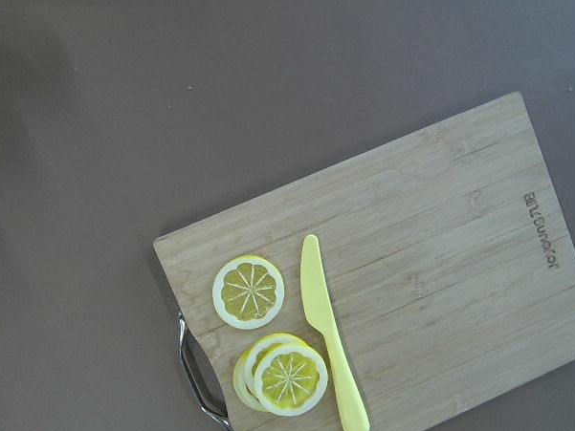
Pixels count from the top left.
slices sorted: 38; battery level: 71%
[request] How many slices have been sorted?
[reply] 38 slices have been sorted.
[request] I want to know how far pixel column 135, row 363 is from the yellow knife at column 332, row 352. Use cm. Round it. Tell me briefly.
[reply] That's roughly 16 centimetres.
[request] Report the point-to-point distance between pixel column 376, row 330 and pixel column 213, row 176. Use cm. Round it. Tell me briefly.
[reply] roughly 19 centimetres
[request] From where this photo was taken, how far away is pixel column 135, row 363? Use cm. Round it. Tell me briefly.
[reply] 36 centimetres or so.
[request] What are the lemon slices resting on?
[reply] The lemon slices are resting on a wooden cutting board.
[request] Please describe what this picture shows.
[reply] A wooden cutting board with a metal handle lies on a dark surface, holding round lemon slices and a yellow knife.
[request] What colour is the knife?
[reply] Pale yellow
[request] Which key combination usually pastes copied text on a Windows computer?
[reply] Ctrl+V
